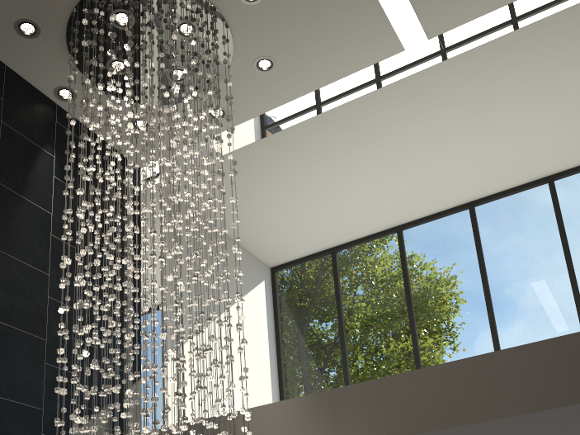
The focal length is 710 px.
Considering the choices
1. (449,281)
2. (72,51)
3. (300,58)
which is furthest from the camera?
(449,281)

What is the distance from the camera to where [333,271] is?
29.1 feet

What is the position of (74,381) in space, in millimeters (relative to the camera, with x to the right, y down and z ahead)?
(-1284, 960, 4113)

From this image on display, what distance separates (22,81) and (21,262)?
64.8 inches

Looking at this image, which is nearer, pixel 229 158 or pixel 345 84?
pixel 229 158

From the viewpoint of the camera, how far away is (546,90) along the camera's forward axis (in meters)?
6.90

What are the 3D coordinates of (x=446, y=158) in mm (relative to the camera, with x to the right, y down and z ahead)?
(1610, -572, 7660)

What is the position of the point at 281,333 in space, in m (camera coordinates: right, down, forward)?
(-0.10, 1.44, 8.86)

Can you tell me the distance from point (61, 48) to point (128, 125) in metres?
1.53

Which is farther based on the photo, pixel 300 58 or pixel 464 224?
pixel 464 224

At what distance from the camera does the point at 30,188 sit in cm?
583

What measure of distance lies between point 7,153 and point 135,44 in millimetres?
1321

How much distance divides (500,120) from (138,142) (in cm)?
346

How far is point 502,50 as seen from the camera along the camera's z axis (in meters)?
6.44

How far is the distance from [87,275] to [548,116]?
476 cm

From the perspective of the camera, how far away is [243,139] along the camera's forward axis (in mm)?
7134

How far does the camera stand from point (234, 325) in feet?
26.3

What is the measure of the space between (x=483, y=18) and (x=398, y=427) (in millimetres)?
3301

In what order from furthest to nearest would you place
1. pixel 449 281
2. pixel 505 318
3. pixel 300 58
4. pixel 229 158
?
1. pixel 449 281
2. pixel 505 318
3. pixel 300 58
4. pixel 229 158

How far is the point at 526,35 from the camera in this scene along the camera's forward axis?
20.7 ft

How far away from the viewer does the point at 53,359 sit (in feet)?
17.5

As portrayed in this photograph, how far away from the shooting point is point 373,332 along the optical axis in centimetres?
825

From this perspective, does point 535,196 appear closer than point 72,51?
No
